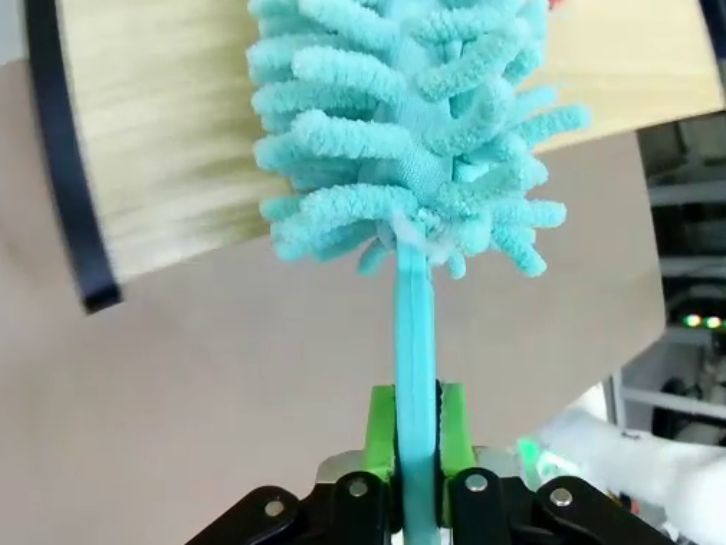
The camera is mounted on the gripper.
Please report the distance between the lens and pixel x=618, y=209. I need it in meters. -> Maybe 0.773 m.
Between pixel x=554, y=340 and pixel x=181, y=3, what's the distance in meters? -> I'd say 0.672 m.
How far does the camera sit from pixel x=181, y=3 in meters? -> I'd estimate 0.139 m.
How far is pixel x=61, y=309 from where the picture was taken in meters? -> 0.415 m or so.
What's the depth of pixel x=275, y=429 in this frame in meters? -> Estimated at 0.498 m.
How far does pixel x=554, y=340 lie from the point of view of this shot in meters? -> It's 0.698 m away.
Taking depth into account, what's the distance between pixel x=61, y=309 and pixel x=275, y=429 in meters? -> Approximately 0.237 m.
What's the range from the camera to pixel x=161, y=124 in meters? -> The camera is 0.139 m from pixel x=161, y=124.
